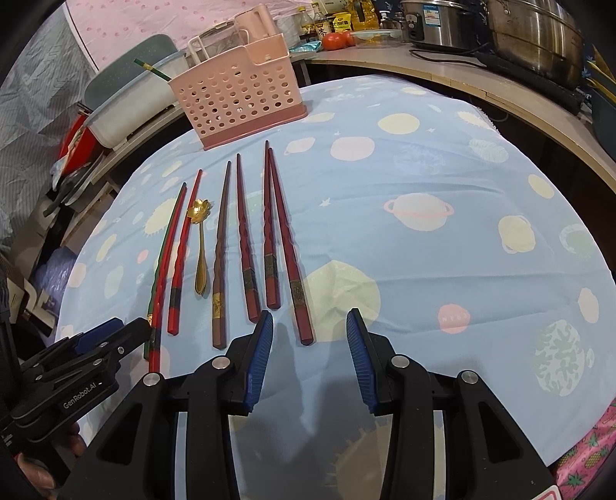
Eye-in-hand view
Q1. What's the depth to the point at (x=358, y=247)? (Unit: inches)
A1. 6

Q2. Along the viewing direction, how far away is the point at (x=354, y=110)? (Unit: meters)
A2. 0.29

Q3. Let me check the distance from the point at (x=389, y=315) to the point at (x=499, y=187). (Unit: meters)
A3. 0.16

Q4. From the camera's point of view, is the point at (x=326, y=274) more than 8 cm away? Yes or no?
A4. yes

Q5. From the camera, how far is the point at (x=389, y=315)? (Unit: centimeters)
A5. 12

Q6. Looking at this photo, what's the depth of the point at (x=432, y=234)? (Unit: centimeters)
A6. 15

